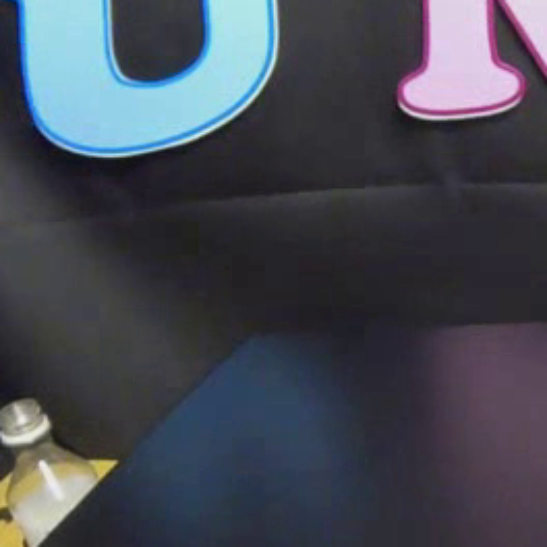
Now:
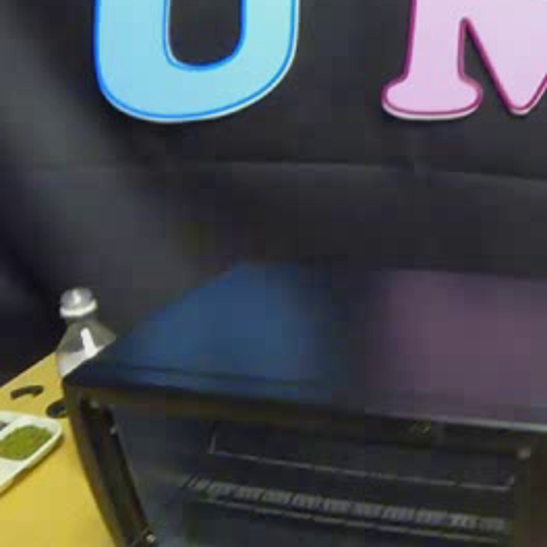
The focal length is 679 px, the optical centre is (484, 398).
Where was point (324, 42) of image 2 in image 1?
[312, 36]
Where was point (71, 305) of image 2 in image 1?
[14, 428]
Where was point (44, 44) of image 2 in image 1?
out of view
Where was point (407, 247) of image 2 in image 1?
[454, 285]
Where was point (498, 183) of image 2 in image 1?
out of view
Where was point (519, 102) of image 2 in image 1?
out of view
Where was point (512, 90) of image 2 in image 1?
out of view
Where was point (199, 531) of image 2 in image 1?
out of view
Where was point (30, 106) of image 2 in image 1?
out of view
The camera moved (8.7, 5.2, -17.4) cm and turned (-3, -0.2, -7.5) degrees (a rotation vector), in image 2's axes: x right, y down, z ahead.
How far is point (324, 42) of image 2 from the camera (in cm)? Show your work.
Same point in image 1: (312, 36)
Lens distortion: too large to triangulate
Estimated depth ≈ 68.2 cm
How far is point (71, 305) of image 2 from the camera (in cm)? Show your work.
Same point in image 1: (14, 428)
Lens distortion: too large to triangulate
Estimated depth ≈ 46.4 cm
